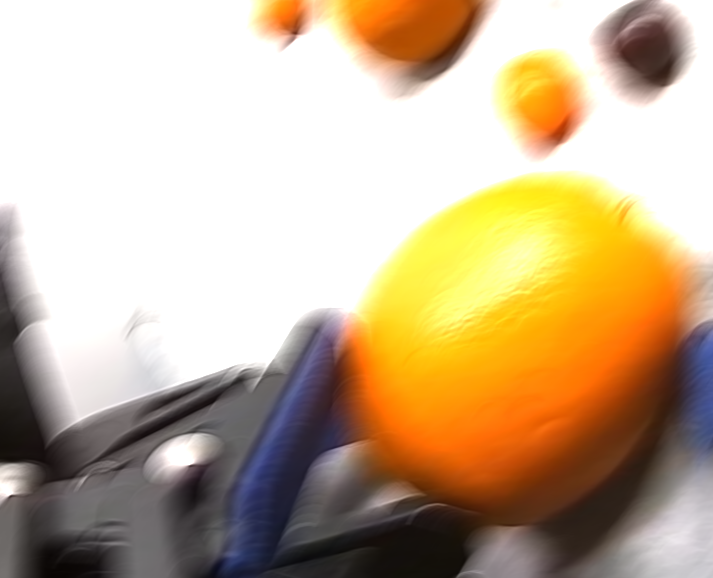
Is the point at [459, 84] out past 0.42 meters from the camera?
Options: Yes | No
No
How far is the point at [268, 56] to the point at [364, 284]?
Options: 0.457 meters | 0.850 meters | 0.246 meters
0.246 meters
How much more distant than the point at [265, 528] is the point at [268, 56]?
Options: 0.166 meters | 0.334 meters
0.334 meters
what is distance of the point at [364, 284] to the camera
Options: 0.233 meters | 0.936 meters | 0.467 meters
0.233 meters
